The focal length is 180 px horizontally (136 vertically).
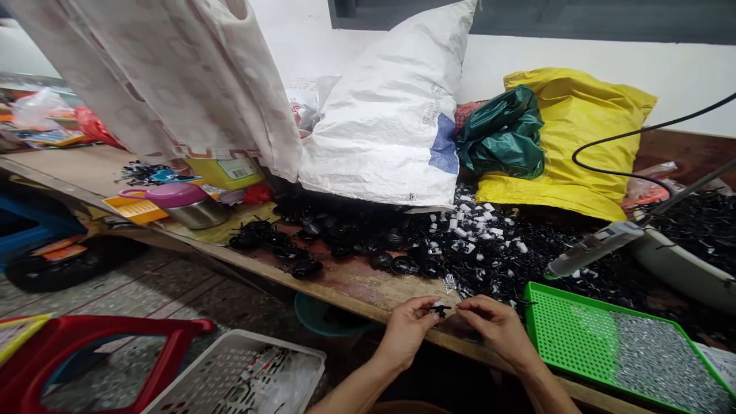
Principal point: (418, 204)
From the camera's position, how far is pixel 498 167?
1.755 feet

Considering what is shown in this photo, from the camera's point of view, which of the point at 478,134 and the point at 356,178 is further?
the point at 478,134

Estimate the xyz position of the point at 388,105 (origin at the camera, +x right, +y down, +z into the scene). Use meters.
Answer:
(-0.073, -0.316, 0.441)

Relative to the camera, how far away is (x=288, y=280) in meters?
0.344

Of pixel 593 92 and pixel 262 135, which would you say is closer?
pixel 262 135

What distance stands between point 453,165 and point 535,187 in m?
0.215

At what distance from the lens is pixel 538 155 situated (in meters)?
0.443

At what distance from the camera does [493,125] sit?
18.66 inches

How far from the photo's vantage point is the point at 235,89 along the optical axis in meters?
0.278

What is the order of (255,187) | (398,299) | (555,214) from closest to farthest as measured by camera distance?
1. (398,299)
2. (555,214)
3. (255,187)

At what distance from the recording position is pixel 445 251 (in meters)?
0.436

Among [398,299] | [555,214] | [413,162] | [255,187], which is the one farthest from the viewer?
[255,187]

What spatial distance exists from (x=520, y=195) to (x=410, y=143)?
32.5cm

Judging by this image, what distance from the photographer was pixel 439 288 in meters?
0.362

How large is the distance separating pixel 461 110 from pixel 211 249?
0.777 m

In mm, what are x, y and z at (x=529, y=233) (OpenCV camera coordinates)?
(273, 95, 451)

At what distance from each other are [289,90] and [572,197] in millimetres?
1037

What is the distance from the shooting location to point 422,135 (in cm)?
45.6

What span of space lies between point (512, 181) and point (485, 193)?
8.0 cm

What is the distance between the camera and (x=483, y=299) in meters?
0.261

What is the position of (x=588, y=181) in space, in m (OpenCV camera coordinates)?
(0.464, -0.086, 0.500)

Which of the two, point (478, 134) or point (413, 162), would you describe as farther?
point (478, 134)

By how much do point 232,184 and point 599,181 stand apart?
89.9 centimetres
